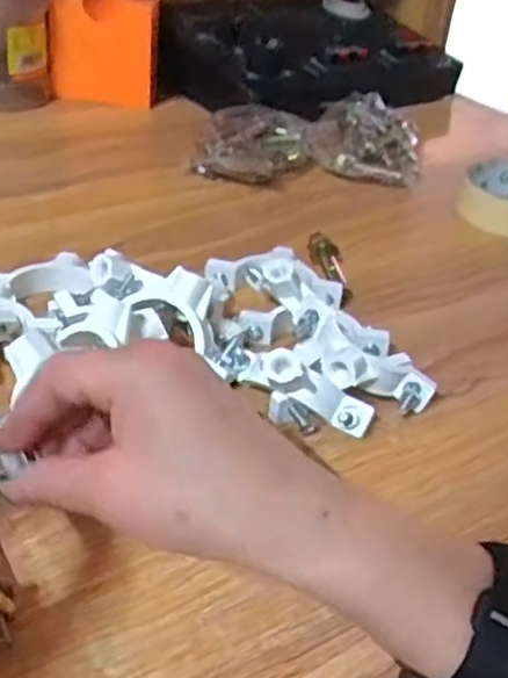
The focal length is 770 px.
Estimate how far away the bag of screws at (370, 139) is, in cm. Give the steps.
Endpoints: (307, 139), (420, 139)
Real span ≈ 10.2 cm
Span in the image = 420 − 307 = 113 px
Depth = focal length × real span / span in the image = 770 × 10.2 / 113 = 69.5 cm
